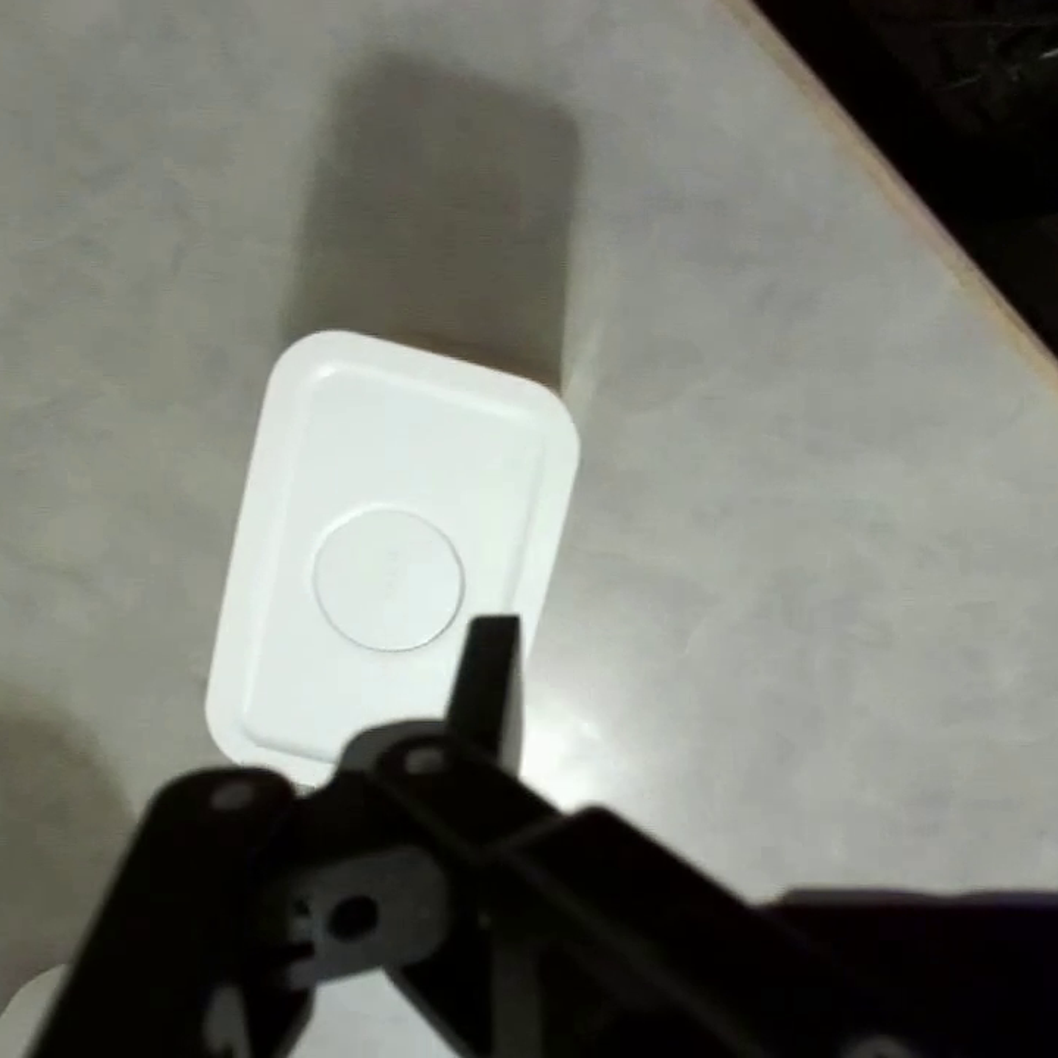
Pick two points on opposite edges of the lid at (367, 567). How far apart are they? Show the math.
Physical size ≈ 10.5 cm
Edges: (234, 536), (538, 608)
Apparent size = √((538 - 234)² + (608 - 536)²) = 312 px
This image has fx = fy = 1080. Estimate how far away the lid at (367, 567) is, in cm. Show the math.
Distance from the camera = focal length × physical size / apparent size = 1080 × 10.5 / 312 = 36.3 cm
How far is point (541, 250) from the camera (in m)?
0.50
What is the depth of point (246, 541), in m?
0.36
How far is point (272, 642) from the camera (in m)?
0.37
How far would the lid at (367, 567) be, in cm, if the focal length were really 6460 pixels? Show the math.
Distance from the camera = focal length × physical size / apparent size = 6460 × 10.5 / 312 = 217.4 cm
